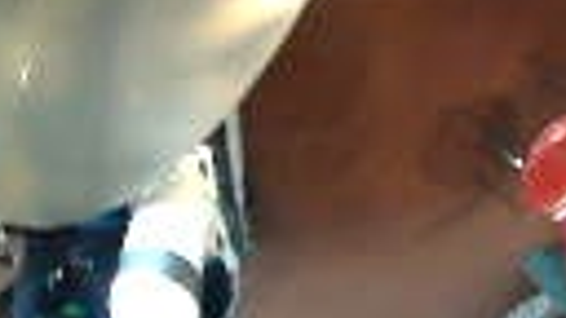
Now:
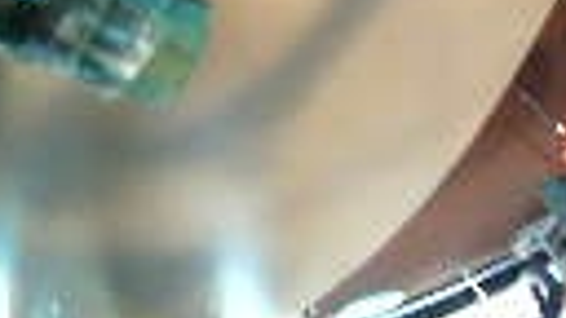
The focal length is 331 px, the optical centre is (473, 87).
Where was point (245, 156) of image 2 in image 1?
out of view
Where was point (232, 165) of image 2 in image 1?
out of view
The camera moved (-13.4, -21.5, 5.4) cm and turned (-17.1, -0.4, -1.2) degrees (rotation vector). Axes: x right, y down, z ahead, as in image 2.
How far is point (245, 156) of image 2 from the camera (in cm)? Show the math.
Same point in image 1: out of view, so can't triangulate
Estimated depth ~ 11.0 cm
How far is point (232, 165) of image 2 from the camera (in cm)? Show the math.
Same point in image 1: out of view, so can't triangulate
Estimated depth ~ 10.9 cm
